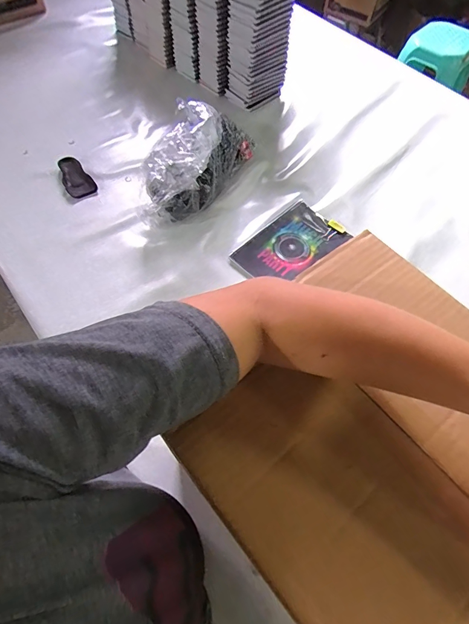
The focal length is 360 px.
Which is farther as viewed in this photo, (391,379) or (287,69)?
(287,69)

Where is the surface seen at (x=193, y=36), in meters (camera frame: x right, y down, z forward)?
(-0.101, -0.684, 0.905)

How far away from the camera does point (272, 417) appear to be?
0.28 metres

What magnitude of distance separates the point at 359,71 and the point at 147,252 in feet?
2.57

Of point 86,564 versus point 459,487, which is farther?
point 459,487

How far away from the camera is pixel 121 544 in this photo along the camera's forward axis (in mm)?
203

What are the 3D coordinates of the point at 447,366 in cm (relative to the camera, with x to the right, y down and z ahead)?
(12.9, 3.3, 22.1)

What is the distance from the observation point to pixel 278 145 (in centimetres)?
90.7

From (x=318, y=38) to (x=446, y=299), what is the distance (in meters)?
0.88

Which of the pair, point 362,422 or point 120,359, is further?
point 362,422

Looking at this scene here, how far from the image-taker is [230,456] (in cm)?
26.7

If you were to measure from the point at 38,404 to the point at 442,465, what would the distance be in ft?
0.88

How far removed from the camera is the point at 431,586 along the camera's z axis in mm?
228

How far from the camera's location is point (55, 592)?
0.16 meters

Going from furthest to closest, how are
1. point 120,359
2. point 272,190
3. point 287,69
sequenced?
point 287,69
point 272,190
point 120,359

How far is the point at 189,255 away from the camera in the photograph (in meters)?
0.73

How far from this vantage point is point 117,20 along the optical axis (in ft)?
3.66

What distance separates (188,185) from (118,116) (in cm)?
41.4

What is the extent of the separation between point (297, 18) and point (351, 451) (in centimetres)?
96.9

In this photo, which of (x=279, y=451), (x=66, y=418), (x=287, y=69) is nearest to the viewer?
(x=66, y=418)

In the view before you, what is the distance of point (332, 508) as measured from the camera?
0.822 feet

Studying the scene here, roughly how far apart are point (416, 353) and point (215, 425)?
0.15m

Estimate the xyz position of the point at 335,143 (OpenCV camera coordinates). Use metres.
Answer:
(0.245, -0.410, 0.889)
